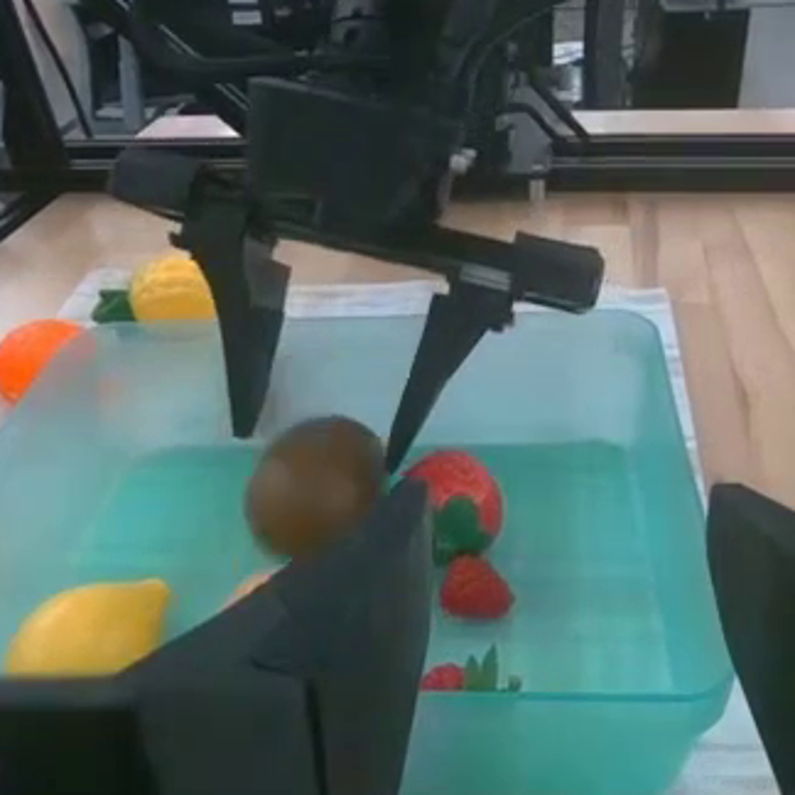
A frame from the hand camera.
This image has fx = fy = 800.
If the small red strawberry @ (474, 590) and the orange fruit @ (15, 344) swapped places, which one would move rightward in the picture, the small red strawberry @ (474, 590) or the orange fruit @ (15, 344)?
the orange fruit

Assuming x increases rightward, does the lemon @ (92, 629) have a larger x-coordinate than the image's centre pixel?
no

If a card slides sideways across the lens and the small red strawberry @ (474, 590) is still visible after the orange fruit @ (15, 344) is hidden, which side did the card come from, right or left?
left

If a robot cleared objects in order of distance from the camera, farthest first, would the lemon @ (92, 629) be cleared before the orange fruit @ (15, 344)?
no

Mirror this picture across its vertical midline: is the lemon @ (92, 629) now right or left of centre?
right

